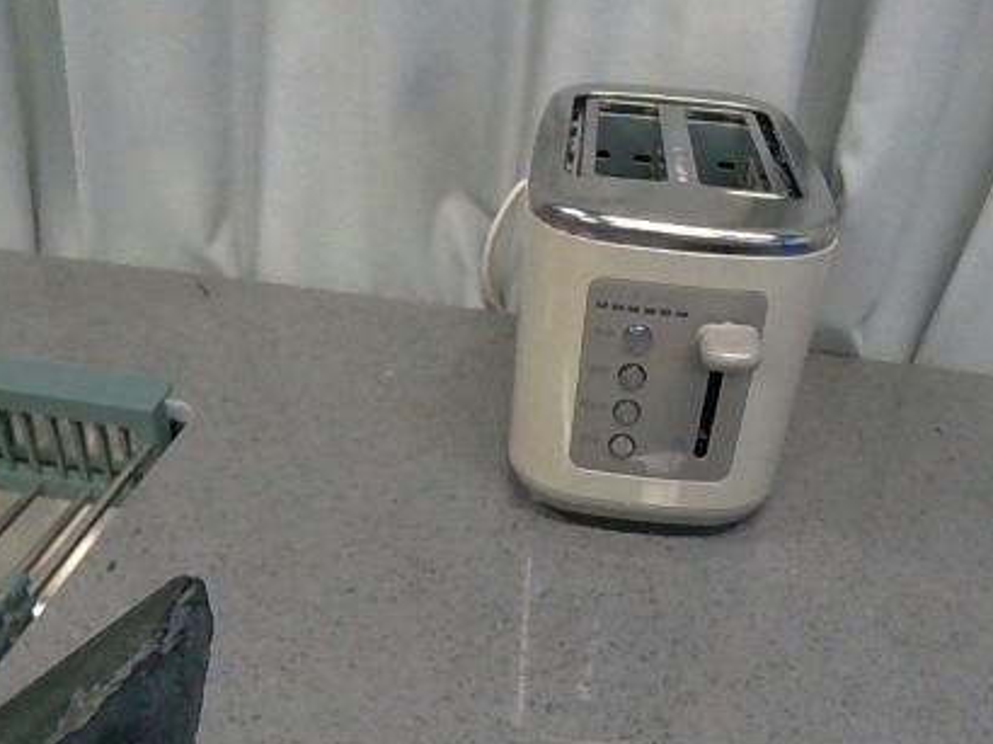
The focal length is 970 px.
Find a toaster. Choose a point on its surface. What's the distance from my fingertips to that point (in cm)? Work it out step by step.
Where the fingertips would meet: at (610, 611), depth: about 10.2 cm
Toaster: at (684, 214), depth: about 44.2 cm
Forward = object depth - fingertip depth = 44.2 - 10.2 = 34.0 cm
Right of the fingertips: about 6.8 cm
Down from the fingertips: about -12.0 cm
Distance = sqrt(forward^2 + right^2 + down^2) = sqrt(34.0^2 + 6.8^2 + (-12.0)^2) = 36.7 cm
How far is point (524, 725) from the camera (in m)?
0.427
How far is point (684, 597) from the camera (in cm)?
50.2
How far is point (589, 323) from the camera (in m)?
0.461
